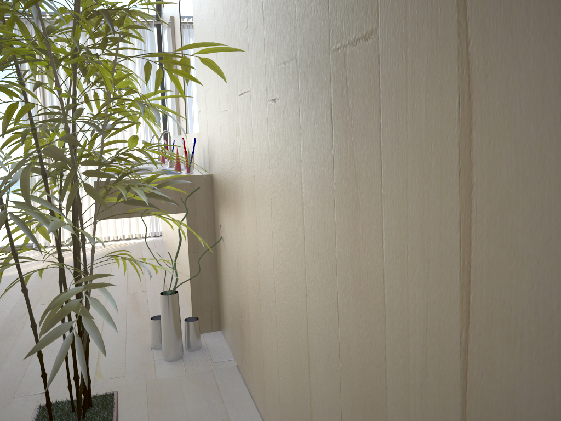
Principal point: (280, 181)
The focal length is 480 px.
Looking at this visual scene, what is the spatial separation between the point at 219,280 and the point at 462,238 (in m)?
1.86

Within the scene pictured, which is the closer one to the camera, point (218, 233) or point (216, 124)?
point (216, 124)

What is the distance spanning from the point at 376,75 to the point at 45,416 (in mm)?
1145

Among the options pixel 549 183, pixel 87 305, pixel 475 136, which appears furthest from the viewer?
pixel 87 305

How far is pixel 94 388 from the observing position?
6.14 ft

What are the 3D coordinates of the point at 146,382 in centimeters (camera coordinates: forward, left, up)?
(191, 53, -79)

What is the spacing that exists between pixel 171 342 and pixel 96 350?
1.36 ft

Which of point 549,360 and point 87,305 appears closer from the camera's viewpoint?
point 549,360

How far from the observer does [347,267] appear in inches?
35.0

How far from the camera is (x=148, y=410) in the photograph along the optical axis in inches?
67.1

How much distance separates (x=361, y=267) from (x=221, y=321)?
166 cm

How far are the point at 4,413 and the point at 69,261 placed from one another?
2.34 meters

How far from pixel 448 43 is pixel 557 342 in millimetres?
339

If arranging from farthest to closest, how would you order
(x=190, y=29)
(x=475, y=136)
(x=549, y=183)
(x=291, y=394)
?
(x=190, y=29)
(x=291, y=394)
(x=475, y=136)
(x=549, y=183)

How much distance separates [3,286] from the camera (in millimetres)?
3316

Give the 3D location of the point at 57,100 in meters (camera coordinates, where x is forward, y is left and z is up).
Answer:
(4.39, 2.02, 0.73)

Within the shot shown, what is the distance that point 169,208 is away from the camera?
227cm

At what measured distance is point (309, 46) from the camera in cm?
100

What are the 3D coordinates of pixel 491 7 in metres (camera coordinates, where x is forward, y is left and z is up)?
(0.50, -0.22, 0.18)

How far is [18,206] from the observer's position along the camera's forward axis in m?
0.92

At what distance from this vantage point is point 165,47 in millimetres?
4464

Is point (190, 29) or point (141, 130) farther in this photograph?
point (141, 130)

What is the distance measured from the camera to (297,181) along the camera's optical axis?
3.69 ft
